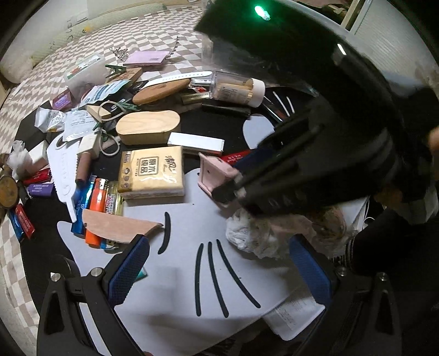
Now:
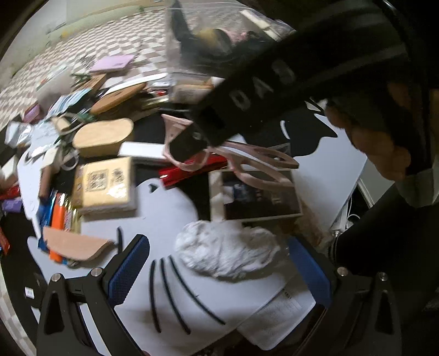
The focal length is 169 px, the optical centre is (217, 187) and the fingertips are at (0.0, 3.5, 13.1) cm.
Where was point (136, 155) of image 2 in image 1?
[185, 145]
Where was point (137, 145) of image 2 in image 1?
[185, 136]
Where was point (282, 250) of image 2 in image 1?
[312, 239]
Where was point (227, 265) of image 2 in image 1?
[273, 247]
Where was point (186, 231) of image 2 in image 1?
[238, 215]
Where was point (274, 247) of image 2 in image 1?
[312, 232]
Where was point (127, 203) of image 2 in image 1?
[180, 188]
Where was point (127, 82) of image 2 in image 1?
[167, 77]
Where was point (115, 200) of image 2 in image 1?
[168, 185]
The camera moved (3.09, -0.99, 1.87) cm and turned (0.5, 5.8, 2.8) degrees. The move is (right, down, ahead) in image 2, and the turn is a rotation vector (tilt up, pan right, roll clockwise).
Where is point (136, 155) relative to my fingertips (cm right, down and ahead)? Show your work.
Match in image 1: (185, 145)
Lens distortion: too large to triangulate
Estimated depth ≈ 16.7 cm
Right of the camera ≈ -8.9 cm
Down from the camera ≈ -3.6 cm
Offset = (right, down, depth) - fingertips = (-8.9, -3.6, 16.7) - (0.0, 3.5, 13.1) = (-8.9, -7.1, 3.6) cm
If I closed now, would that point be between the fingertips? no
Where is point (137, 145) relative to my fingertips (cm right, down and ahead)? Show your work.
Match in image 1: (185, 136)
Lens distortion: too large to triangulate
Estimated depth ≈ 17.2 cm
Right of the camera ≈ -9.1 cm
Down from the camera ≈ -4.8 cm
Offset = (right, down, depth) - fingertips = (-9.1, -4.8, 17.2) - (0.0, 3.5, 13.1) = (-9.1, -8.3, 4.1) cm
If I closed now, would that point be between the fingertips? no
